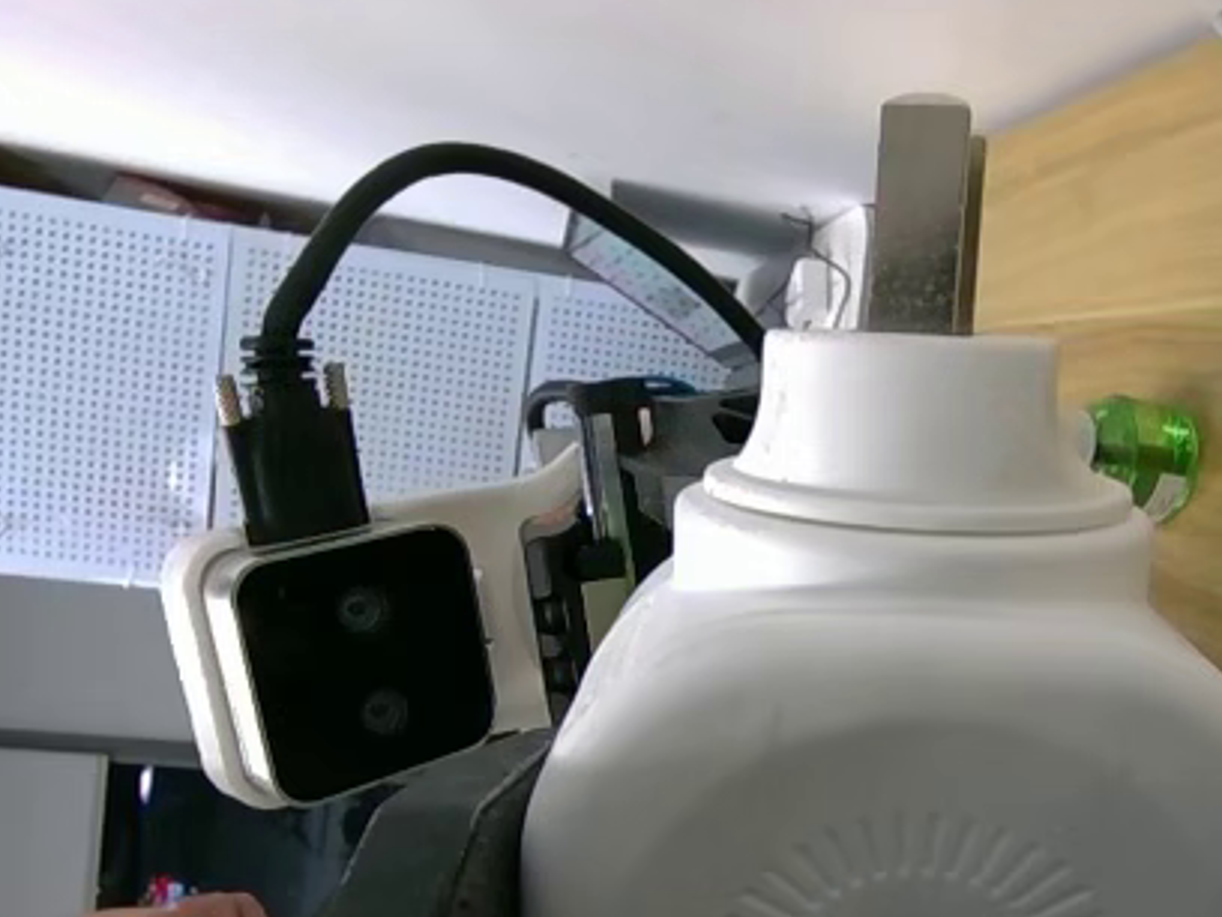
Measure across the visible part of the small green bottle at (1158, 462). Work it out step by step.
Actual span ≈ 3.5 cm
Edge pixels: (1098, 449), (1197, 471)
Apparent span = √((1197 - 1098)² + (471 - 449)²) = 101 px
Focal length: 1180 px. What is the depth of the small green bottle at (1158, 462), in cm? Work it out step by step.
Depth = focal length · actual span / apparent span = 1180 · 3.5 / 101 = 40.9 cm
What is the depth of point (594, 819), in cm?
7.7
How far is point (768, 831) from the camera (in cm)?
7.8
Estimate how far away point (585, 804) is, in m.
0.08
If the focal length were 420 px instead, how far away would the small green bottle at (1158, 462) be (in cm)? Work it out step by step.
Depth = focal length · actual span / apparent span = 420 · 3.5 / 101 = 14.6 cm
